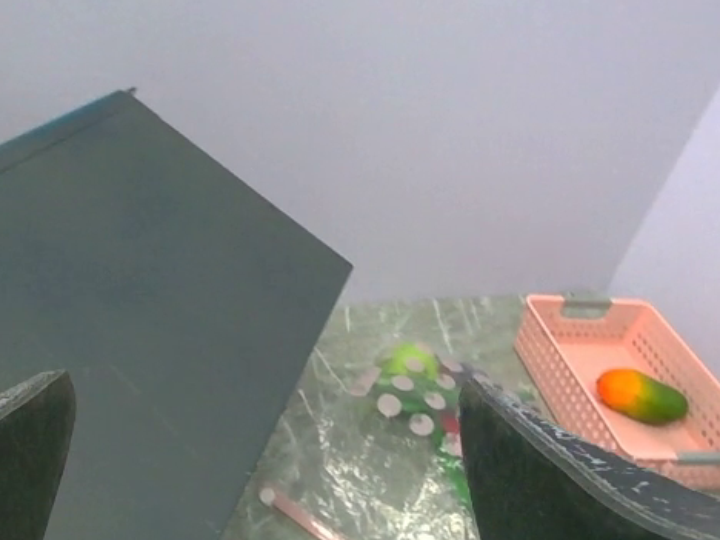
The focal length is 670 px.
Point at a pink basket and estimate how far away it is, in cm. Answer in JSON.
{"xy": [642, 350], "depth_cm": 98.6}
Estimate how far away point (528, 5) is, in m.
0.79
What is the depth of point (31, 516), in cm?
12.6
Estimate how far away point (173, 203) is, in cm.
57.3
